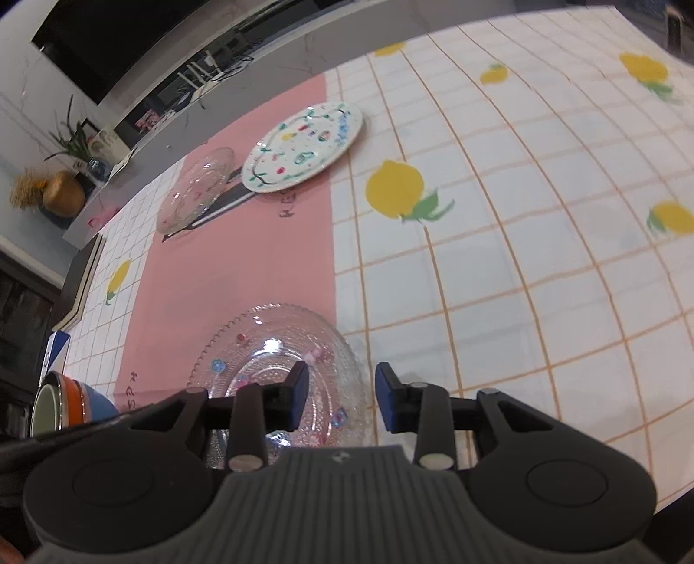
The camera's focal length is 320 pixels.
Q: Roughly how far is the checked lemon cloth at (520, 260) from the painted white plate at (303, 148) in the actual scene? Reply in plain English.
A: The distance of the checked lemon cloth at (520, 260) from the painted white plate at (303, 148) is about 9.8 in.
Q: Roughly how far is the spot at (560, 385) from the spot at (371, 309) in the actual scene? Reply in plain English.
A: The distance of the spot at (560, 385) from the spot at (371, 309) is about 4.8 in.
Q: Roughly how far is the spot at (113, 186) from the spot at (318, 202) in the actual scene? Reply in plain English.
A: The distance of the spot at (113, 186) from the spot at (318, 202) is about 75.9 in.
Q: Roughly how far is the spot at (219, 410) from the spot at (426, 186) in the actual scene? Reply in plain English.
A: The distance of the spot at (219, 410) from the spot at (426, 186) is about 8.3 in.
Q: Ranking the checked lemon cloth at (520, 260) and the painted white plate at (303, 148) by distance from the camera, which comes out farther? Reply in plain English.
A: Comparing how far the checked lemon cloth at (520, 260) and the painted white plate at (303, 148) are from the camera, the farther is the painted white plate.
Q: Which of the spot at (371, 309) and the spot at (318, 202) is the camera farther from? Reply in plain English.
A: For the spot at (371, 309) versus the spot at (318, 202), the deeper object is the spot at (318, 202).
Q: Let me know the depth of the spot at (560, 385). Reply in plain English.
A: Judging by eye, the spot at (560, 385) is 5.3 in from the camera.
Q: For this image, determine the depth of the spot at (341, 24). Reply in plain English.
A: The spot at (341, 24) lies at roughly 40.0 in from the camera.
